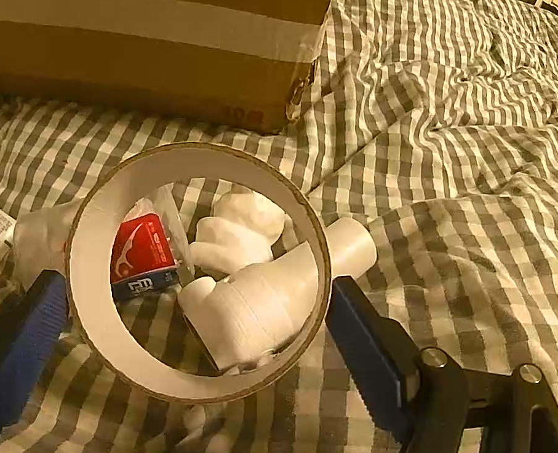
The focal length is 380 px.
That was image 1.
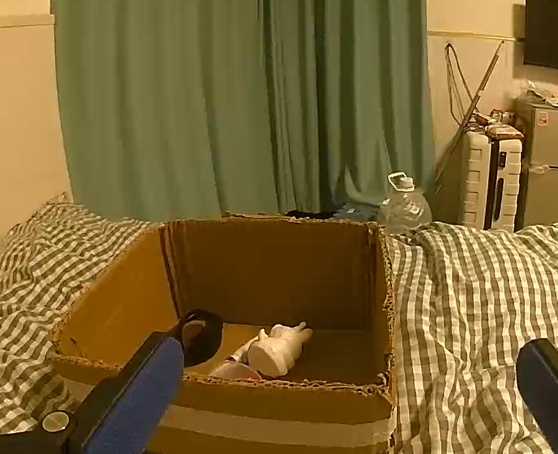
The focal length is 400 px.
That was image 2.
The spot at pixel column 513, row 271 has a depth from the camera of 486 millimeters.
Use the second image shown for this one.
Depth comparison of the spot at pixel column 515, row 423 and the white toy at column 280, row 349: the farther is the white toy at column 280, row 349.
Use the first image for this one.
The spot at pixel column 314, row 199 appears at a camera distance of 251 millimeters.
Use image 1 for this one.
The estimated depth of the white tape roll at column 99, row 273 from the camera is 121 millimeters.
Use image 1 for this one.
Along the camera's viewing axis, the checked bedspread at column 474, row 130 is 305 millimeters out.
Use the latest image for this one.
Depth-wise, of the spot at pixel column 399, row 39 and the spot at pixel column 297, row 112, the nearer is the spot at pixel column 399, row 39.
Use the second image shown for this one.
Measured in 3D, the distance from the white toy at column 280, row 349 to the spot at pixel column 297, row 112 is 2146 millimeters.
